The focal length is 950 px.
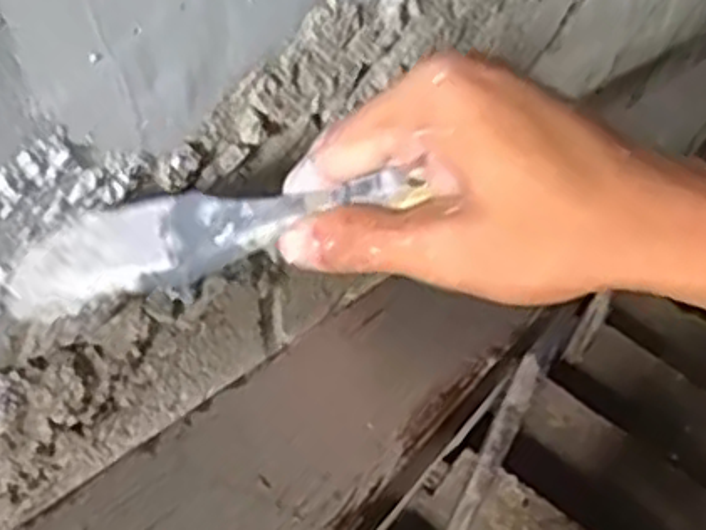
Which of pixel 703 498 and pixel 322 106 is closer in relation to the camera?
pixel 322 106

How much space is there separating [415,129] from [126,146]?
13.3 cm

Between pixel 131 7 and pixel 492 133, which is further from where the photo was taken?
pixel 131 7

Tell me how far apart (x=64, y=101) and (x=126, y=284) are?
66 mm

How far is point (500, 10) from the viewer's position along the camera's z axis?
60.1 cm

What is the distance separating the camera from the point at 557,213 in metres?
0.28

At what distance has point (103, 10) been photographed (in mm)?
317

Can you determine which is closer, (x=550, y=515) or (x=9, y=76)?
(x=9, y=76)

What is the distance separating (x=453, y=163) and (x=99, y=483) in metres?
0.14

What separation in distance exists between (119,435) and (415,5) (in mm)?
260

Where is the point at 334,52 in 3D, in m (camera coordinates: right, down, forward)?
(-0.009, -0.101, 0.456)

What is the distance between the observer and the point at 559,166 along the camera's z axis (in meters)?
0.28

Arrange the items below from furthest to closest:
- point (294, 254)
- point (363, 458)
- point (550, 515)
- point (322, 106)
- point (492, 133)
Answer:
1. point (550, 515)
2. point (322, 106)
3. point (294, 254)
4. point (492, 133)
5. point (363, 458)

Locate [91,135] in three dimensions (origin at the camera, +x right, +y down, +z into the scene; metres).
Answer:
(-0.095, -0.047, 0.345)

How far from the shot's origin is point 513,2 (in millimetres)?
617

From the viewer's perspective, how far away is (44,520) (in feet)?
0.64

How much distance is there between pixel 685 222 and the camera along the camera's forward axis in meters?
0.28

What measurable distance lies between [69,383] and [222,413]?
0.17m

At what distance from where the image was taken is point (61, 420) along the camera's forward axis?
0.39m

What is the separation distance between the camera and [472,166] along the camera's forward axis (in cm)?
28.0

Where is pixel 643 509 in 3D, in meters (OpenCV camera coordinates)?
(0.570, 0.480, 1.893)

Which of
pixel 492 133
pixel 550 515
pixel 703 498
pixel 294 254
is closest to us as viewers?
pixel 492 133

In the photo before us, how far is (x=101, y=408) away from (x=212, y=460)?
198 mm
